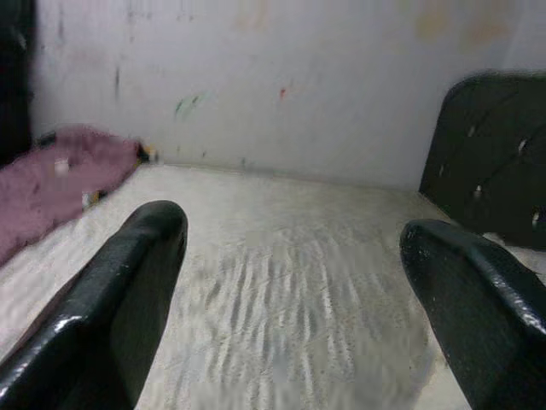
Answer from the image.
please estimate depth for the point at (339, 360)
(Unit: meters) Leave out the unit. Answer: 0.635
Okay, the point at (474, 357) versus the point at (205, 277): which one's closer to the camera? Answer: point at (474, 357)
Which one is deeper in the image, the point at (461, 335) or the point at (14, 186)? Answer: point at (14, 186)
Could you check which is nearer to the camera, the point at (406, 354) or the point at (287, 378)? Answer: point at (287, 378)
I'm wondering how far the point at (14, 186) is from the point at (287, 378). (Unit: meters) Leave out the unit. Answer: 1.067
Measure how far the point at (406, 354) and the point at (474, 357) are from each other. (Unit: meters) Leave out the unit. Answer: 0.687
